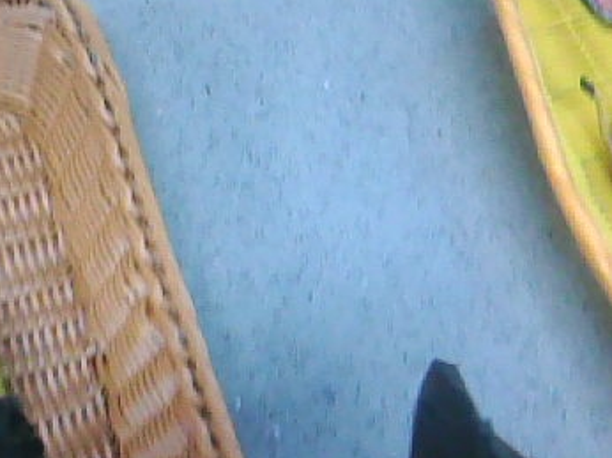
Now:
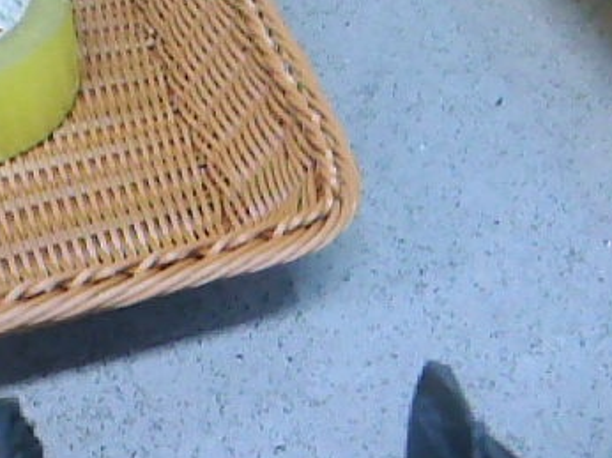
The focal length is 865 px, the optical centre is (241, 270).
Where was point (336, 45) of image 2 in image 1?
[297, 328]
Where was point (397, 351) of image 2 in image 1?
out of view
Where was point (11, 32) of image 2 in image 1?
out of view
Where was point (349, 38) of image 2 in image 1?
[311, 317]
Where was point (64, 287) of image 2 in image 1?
out of view
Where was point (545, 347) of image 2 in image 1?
out of view
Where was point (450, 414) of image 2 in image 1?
on the gripper
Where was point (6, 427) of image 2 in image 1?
on the gripper
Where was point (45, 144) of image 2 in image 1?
out of view
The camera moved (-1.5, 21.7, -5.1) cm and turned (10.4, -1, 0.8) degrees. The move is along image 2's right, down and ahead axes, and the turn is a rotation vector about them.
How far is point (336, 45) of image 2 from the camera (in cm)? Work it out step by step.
Match in image 1: (297, 328)
Lens distortion: small
With the camera's turn undone = (297, 328) rotated by (-10.4, 1, -0.8) degrees = (316, 489)
Disparity in y = 489 - 45 = 444 px
Pixels from centre = 489 - 270 = 219 px
Depth = (focal length * move down - pixels from centre * move ahead) / disparity = (865 * 21.7 - 219 * (-5.1)) / 444 = (18770.5 - (-1116.9)) / 444 = 19887.4 / 444 = 44.8 cm
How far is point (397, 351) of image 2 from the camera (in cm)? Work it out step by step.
Match in image 1: out of view, so can't triangulate
Estimated depth: about 34.5 cm
